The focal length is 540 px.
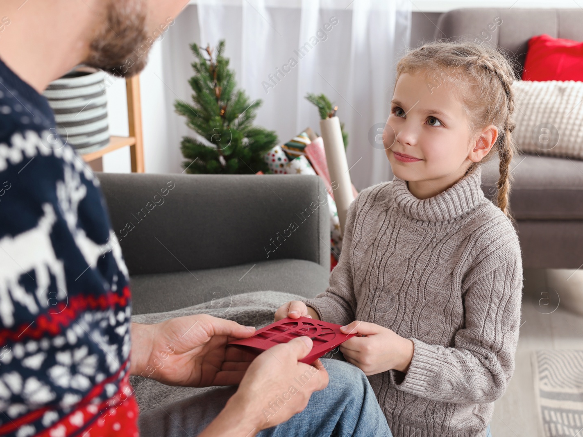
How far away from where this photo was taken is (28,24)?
494mm

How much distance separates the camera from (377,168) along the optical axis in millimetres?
2782

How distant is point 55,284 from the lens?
0.47 metres

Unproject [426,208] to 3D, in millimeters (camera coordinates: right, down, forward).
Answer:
(215, -16, 852)

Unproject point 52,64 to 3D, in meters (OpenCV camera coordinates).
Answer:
(-0.23, -0.15, 0.53)

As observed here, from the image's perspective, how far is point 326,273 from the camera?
1.37 meters

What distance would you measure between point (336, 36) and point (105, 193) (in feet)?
5.67

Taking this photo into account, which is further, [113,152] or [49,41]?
[113,152]

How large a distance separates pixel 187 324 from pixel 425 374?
0.36 metres

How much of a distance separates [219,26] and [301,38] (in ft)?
1.35

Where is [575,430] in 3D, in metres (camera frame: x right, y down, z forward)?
(0.73, 0.54, 1.37)

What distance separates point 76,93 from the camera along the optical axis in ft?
4.89

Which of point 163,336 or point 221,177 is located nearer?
point 163,336

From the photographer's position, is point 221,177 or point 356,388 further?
point 221,177

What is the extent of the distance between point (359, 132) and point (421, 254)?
198 centimetres

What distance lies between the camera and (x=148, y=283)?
1.29 metres

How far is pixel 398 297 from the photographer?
883mm

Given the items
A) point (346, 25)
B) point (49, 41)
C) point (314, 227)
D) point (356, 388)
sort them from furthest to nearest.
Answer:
point (346, 25) > point (314, 227) > point (356, 388) > point (49, 41)

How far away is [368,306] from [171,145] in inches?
87.2

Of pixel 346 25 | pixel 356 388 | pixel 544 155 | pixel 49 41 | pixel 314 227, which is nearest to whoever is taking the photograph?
pixel 49 41

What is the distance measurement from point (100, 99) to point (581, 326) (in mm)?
1708

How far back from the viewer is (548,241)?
1.85 metres

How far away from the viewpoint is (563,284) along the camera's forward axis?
2091 millimetres
